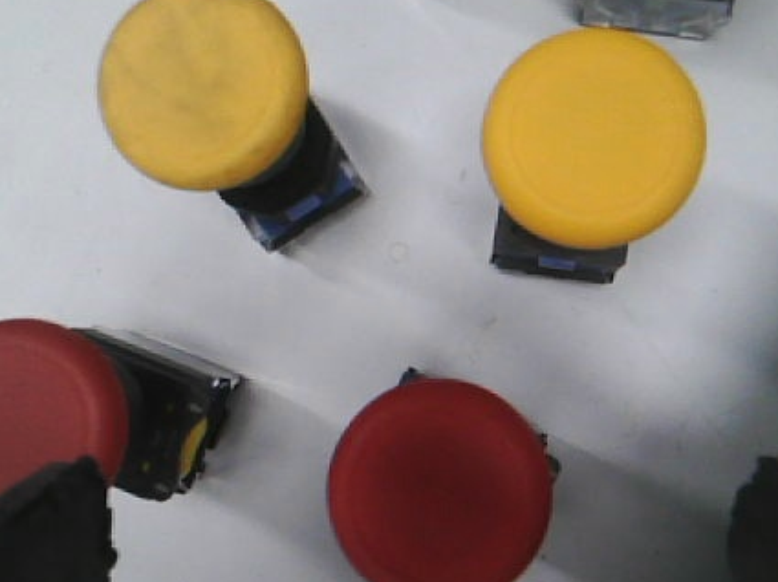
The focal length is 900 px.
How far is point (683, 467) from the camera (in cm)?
22.1
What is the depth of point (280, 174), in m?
0.188
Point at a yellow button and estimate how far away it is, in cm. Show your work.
Position in the image: (594, 129)
Opposite edges: (484, 138), (703, 138)
Size in the image = 703 - 484 = 219 px
True size: about 3.7 cm
Distance from the camera = focal length * true size / size in the image = 900 * 3.7 / 219 = 15.2 cm
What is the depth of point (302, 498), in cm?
22.7
